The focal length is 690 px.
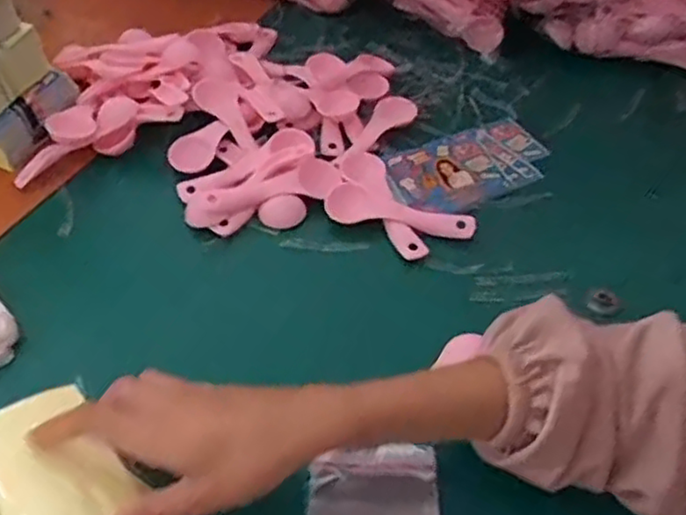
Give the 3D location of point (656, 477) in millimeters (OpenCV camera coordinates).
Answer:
(155, 109, 342)

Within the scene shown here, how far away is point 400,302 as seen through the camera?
0.500m

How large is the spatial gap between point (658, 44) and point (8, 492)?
61.3 centimetres

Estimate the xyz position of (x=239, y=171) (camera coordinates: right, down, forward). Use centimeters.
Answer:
(-8.3, -6.8, 55.2)

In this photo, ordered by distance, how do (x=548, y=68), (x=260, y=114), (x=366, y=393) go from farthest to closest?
(x=548, y=68) → (x=260, y=114) → (x=366, y=393)

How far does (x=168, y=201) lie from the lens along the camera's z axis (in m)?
0.542

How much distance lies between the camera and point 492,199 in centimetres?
53.9

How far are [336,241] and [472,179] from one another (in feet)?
0.409

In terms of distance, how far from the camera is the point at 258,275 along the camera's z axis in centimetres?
51.7

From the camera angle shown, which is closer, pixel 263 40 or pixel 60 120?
pixel 60 120

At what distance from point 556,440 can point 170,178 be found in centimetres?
35.7

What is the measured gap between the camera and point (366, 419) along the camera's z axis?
33.7cm

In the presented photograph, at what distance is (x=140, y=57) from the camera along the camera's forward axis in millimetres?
611

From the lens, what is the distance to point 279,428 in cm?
33.3

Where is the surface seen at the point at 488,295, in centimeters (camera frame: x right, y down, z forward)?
(10.1, 2.6, 47.9)

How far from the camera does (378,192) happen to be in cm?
53.0

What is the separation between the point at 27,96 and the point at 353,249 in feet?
0.965

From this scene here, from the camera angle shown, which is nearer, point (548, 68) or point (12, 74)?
point (12, 74)

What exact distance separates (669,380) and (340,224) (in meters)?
0.263

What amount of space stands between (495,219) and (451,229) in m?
0.046

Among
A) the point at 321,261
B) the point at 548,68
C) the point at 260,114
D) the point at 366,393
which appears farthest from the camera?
the point at 548,68

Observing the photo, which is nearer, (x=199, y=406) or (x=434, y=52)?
(x=199, y=406)

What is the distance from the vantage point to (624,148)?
67.3 cm
